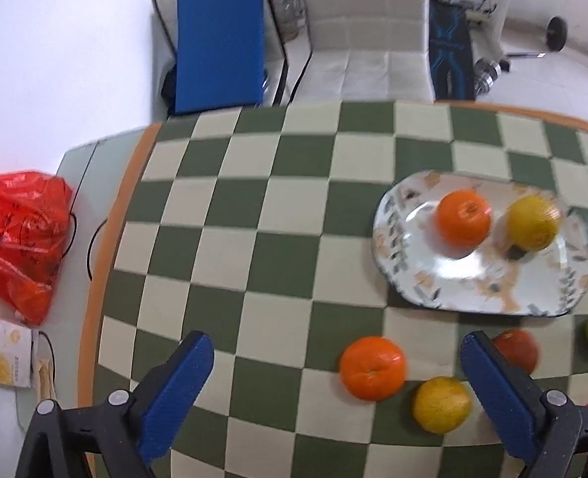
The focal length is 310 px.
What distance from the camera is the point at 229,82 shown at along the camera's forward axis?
2.640 feet

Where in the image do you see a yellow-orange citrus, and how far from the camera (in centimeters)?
(442,405), 20.8 centimeters

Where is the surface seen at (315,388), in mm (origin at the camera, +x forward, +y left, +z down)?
(286, -18, 154)

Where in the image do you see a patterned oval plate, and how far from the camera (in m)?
(397, 230), 0.312 m

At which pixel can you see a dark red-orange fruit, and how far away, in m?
(519, 347), 0.206 m

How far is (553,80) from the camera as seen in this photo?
111.5 centimetres

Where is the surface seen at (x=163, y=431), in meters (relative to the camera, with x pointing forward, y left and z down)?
(0.069, 0.040, 0.054)

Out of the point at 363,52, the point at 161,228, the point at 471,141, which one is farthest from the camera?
the point at 363,52

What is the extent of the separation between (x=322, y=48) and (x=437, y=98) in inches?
22.22

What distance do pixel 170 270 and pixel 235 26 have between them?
29.32 inches

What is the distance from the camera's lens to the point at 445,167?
13.21 inches

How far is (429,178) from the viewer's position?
1.023 ft

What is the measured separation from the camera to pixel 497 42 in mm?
1234

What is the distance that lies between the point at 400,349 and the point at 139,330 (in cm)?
32.5

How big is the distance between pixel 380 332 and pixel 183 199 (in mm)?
313

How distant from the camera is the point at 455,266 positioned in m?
0.286

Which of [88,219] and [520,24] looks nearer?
[88,219]

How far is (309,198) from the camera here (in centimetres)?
36.3

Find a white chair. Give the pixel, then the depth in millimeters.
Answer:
(368, 32), 794 millimeters

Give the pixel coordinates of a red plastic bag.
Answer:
(7, 235)

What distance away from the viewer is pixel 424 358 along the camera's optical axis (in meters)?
0.269

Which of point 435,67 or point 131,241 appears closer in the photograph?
point 131,241

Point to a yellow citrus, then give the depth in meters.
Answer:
(532, 223), 0.231 meters
